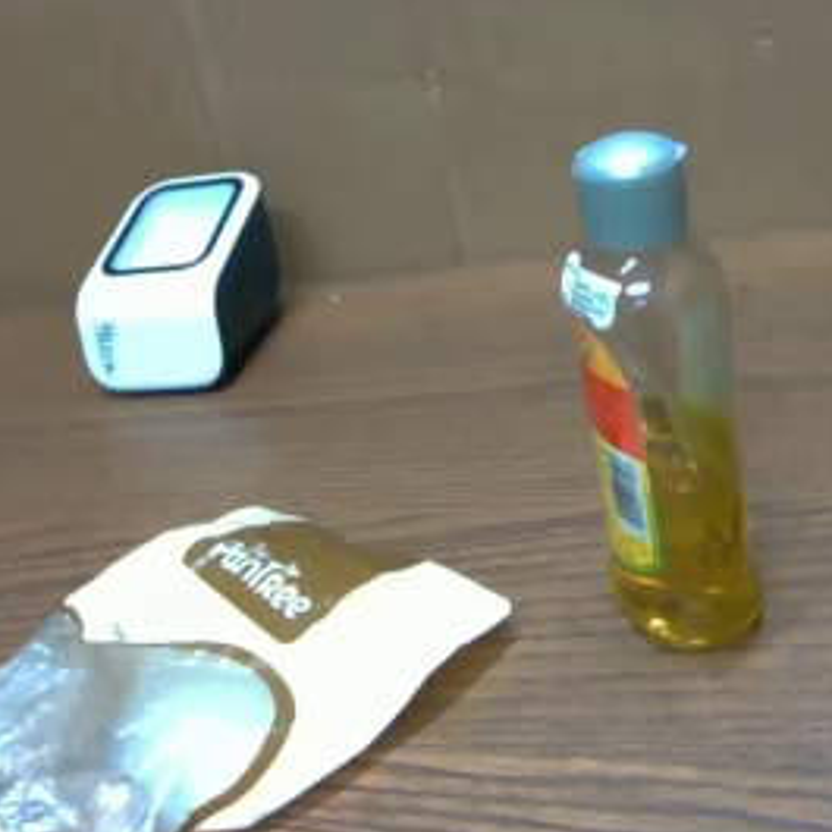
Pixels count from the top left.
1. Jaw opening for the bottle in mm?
43mm
